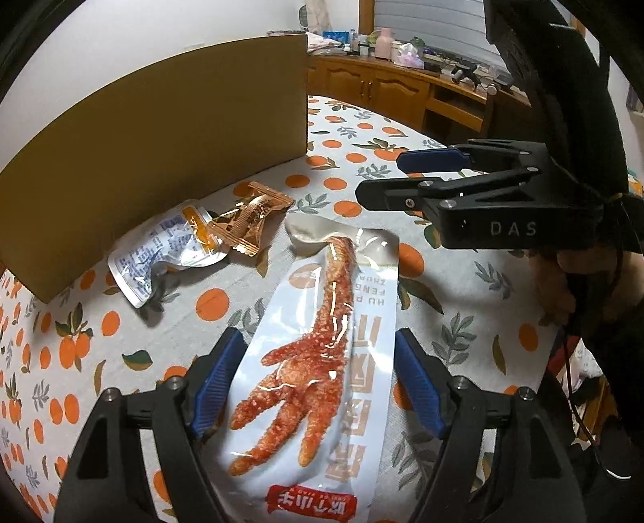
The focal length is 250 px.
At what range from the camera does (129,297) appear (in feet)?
0.40

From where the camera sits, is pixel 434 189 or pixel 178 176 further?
pixel 178 176

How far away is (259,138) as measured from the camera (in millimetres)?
187

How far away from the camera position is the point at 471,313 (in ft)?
0.44

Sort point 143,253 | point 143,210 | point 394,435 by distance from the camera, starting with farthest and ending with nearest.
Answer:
point 143,210
point 143,253
point 394,435

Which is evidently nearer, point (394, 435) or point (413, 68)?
point (394, 435)

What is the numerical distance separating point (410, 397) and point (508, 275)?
0.13 meters

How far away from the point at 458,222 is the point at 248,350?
0.346 feet

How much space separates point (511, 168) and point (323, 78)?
5.543 ft

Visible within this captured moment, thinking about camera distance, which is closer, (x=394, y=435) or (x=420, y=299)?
(x=394, y=435)

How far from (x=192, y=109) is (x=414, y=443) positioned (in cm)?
23.9

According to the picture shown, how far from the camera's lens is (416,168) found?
180 millimetres

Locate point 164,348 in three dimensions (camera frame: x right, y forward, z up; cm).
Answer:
(-9.1, 11.6, -5.0)

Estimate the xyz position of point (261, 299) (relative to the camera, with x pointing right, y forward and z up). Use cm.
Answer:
(-3.5, 14.0, -2.2)

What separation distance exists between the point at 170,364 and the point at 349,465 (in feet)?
0.35

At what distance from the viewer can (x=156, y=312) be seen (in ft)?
0.43

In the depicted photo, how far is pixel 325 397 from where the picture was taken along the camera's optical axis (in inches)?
3.51

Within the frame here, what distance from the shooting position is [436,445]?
0.09 metres

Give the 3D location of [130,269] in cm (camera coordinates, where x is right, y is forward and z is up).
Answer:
(-12.6, 12.9, -0.5)

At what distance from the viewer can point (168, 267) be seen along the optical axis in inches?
5.36

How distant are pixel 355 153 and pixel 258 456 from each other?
10.36 inches

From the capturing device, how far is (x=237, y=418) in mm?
82

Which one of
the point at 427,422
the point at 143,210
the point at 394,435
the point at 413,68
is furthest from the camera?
the point at 413,68
